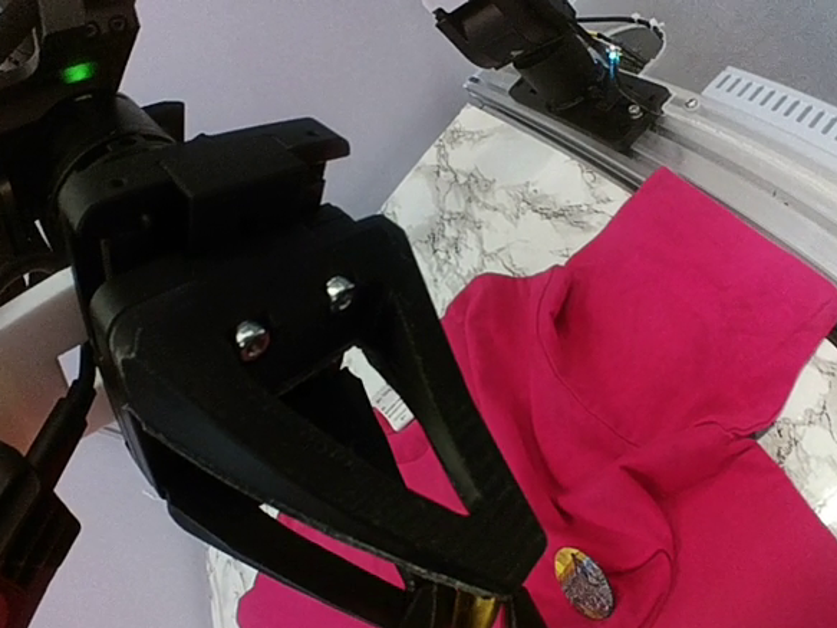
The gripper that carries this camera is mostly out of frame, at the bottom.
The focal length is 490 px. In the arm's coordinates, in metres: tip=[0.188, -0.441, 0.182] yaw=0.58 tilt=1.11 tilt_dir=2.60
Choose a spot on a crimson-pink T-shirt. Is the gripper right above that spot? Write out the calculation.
Crimson-pink T-shirt: at (626, 370)
Spot straight below the gripper: (473, 606)
Offset right in the picture ≈ -0.022 m, after correcting for the viewing angle (in raw pixels, the point is right of the landing spot)
Offset up in the picture ≈ 0.124 m
Picture right, in the arm's axes = (cos(yaw), sin(yaw)) = (cos(0.58), sin(0.58)) = (0.836, 0.548)
Picture up, in the arm's axes = (-sin(yaw), cos(yaw)) = (-0.548, 0.836)
Move = offset right * picture right + offset up * picture up = -0.022 * (0.836, 0.548) + 0.124 * (-0.548, 0.836) = (-0.086, 0.092) m
Goal = tip + move = (0.188, -0.441) + (-0.086, 0.092) = (0.102, -0.349) m
Distance to move = sqrt((-0.086)^2 + 0.092^2) = 0.126 m
Lined up (within 0.02 m)? 0.126 >= 0.02, so no
